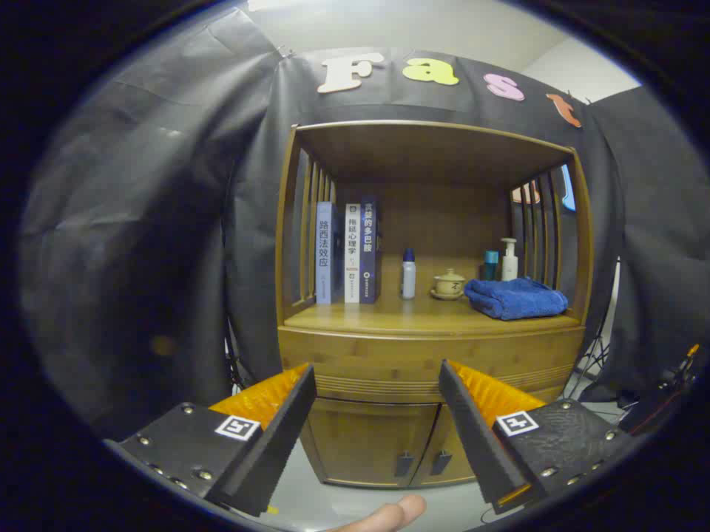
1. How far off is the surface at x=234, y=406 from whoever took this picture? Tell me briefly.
Maybe 85mm.
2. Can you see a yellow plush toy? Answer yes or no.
no
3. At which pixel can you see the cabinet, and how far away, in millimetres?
x=429, y=436, 330mm
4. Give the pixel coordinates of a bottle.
x=408, y=273
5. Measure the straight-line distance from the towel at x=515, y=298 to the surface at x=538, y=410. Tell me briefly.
Around 357mm.
